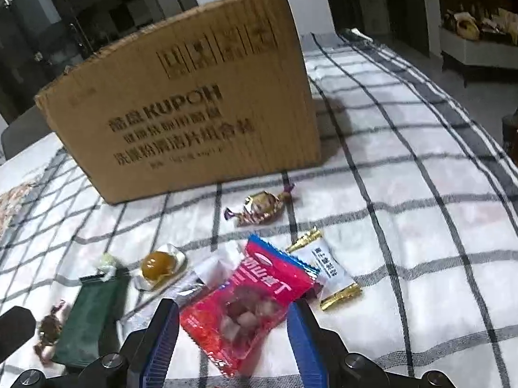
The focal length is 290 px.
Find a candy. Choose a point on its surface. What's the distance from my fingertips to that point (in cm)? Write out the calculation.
Where the fingertips would meet: pixel (235, 307), depth ≈ 12.9 cm
Candy: pixel (261, 206), depth ≈ 21.2 cm
Forward = object depth - fingertip depth = 21.2 - 12.9 = 8.3 cm
Right of the fingertips ≈ 2.0 cm
Down from the fingertips ≈ -5.2 cm
Distance = √(forward² + right² + down²) = √(8.3² + 2.0² + (-5.2)²) = 10.0 cm
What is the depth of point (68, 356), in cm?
16.9
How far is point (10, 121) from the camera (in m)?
1.538
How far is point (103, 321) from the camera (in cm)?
19.0
